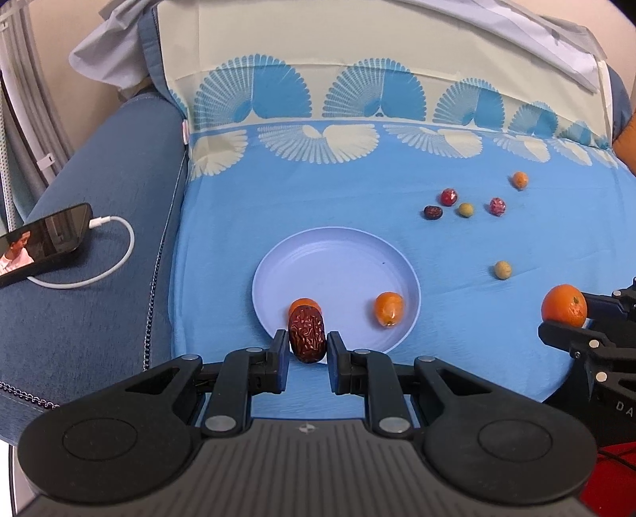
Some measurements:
A straight line from the light blue plate at column 338, row 254 to the wrinkled red date at column 306, row 333 would be 25.7 centimetres long.
Measured across, the wrapped fruit at column 388, row 309 comes to 3.7 centimetres.
The distance between the lens and the wrapped fruit at column 388, row 309 is 31.4 centimetres.
